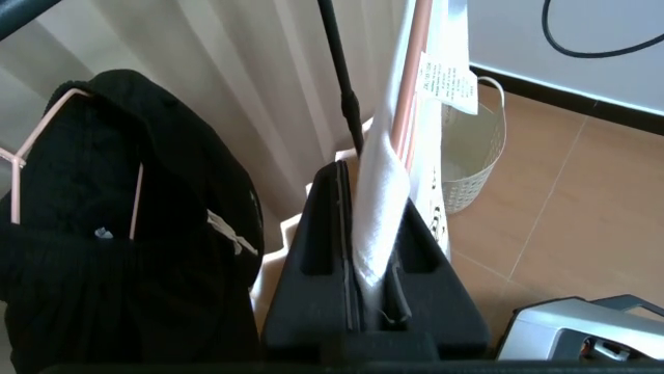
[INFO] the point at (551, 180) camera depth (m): 1.243
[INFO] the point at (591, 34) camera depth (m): 1.070
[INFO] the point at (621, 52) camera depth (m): 1.059
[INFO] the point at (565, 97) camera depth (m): 1.289
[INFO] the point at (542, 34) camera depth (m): 1.153
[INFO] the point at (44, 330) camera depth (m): 0.246
